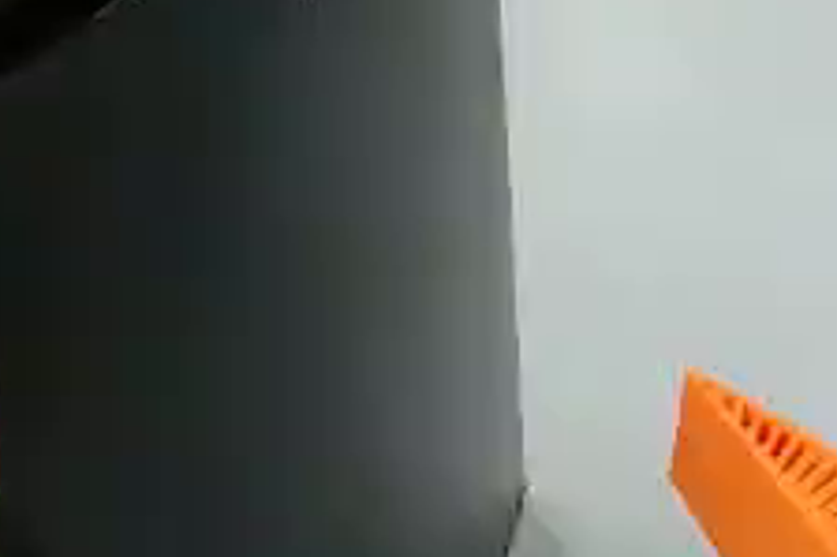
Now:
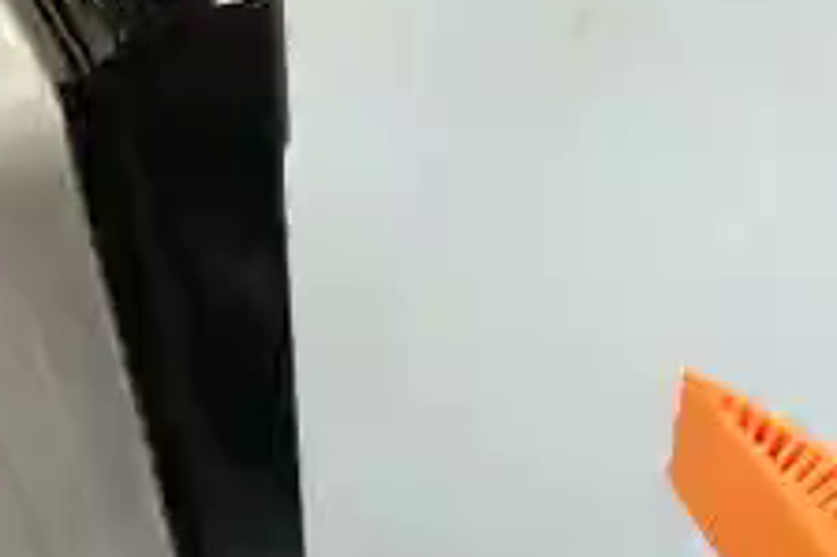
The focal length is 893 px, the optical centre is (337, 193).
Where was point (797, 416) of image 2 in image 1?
out of view
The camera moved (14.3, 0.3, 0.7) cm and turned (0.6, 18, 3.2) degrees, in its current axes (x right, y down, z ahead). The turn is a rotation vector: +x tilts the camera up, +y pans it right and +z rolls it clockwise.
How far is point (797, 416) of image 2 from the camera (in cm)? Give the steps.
Same point in image 1: out of view, so can't triangulate
Depth by eye ~ 105.0 cm
